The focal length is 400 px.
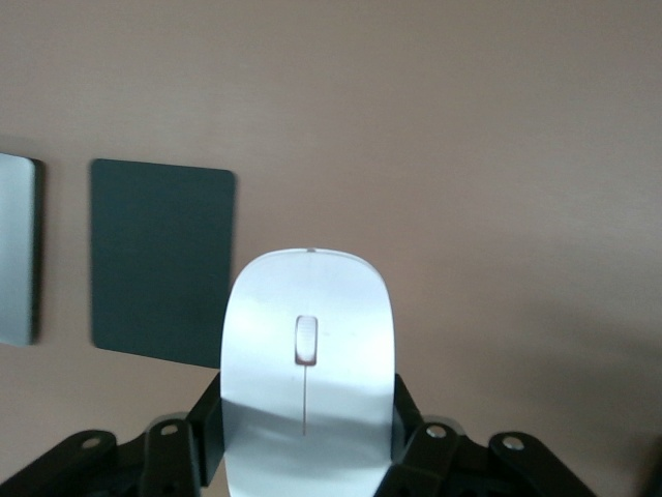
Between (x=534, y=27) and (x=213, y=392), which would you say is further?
(x=534, y=27)

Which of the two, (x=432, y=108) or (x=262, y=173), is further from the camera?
(x=262, y=173)

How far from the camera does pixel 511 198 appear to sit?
1.179ft

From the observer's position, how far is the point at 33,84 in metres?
0.411

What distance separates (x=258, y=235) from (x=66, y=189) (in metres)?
0.216

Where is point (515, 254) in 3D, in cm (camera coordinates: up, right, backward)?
(-0.1, 16.6, -36.6)

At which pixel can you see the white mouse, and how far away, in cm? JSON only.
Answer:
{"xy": [308, 352], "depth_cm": 12.7}

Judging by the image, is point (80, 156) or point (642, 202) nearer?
point (642, 202)

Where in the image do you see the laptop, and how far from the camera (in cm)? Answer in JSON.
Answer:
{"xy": [16, 249], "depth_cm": 43.1}

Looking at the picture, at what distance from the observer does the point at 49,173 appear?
0.423m

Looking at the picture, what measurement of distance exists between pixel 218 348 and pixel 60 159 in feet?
0.850

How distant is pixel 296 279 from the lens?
0.421ft

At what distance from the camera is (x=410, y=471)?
90 mm

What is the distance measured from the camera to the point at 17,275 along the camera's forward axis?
0.436 metres

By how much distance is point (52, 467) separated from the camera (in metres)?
0.095

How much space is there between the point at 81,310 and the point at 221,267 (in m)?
0.177

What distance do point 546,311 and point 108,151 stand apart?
18.08 inches

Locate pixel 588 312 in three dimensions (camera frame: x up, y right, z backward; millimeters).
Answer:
(-54, 232, -363)

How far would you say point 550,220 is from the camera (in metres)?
0.357
